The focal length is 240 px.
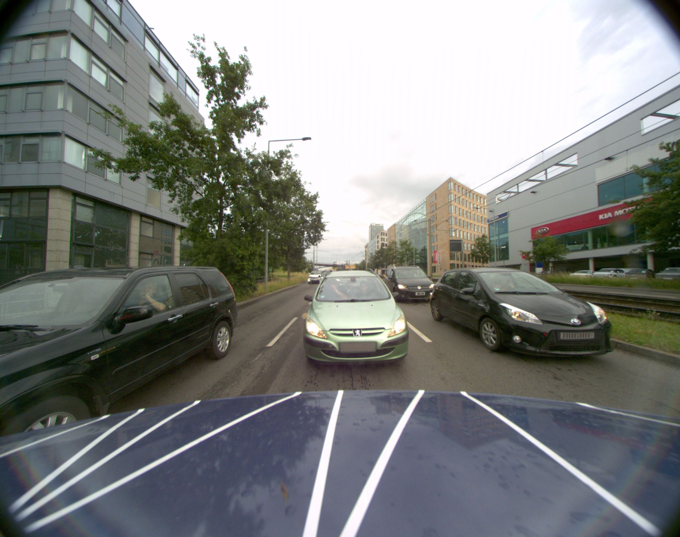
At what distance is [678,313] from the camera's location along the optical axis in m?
8.29

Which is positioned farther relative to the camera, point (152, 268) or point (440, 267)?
point (440, 267)

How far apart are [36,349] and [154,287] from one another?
1.19 meters

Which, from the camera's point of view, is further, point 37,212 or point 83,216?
point 37,212

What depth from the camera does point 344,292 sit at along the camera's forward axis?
602 centimetres

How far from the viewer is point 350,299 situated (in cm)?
618

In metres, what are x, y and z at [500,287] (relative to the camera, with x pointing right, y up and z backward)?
(3.70, -0.39, -5.54)

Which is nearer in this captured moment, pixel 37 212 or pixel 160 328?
pixel 160 328

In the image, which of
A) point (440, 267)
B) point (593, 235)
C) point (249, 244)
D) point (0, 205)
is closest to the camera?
point (249, 244)

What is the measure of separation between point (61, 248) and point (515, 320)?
77.6 ft

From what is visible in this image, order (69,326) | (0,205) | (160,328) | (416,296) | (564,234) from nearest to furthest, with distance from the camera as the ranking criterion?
(160,328)
(69,326)
(416,296)
(0,205)
(564,234)

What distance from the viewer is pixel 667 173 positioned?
17.9m

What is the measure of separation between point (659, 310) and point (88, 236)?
1219 inches

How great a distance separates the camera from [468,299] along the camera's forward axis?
15.9 feet

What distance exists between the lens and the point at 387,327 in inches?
143

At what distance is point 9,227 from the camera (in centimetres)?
1543

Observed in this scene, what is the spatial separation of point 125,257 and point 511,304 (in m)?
25.9

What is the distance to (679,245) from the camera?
59.7ft

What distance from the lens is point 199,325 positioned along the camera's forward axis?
370 centimetres

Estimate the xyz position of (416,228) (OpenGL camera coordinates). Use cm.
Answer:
(915, 524, -2915)

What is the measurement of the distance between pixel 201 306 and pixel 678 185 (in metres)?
28.5

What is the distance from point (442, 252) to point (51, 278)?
72.8 m

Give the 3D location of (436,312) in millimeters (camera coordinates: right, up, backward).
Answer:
(2670, -1166, -6723)
